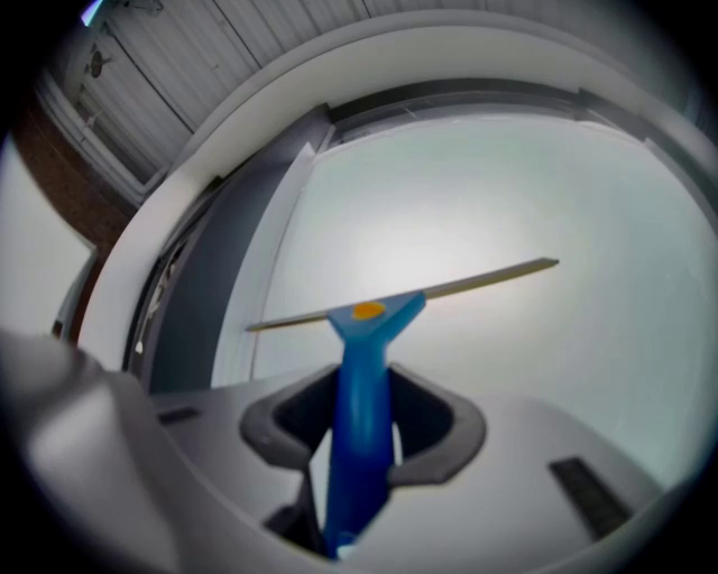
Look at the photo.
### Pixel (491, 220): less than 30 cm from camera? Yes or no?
Yes

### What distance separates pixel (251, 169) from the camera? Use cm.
22.7 cm

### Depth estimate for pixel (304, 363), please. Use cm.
16.6 cm

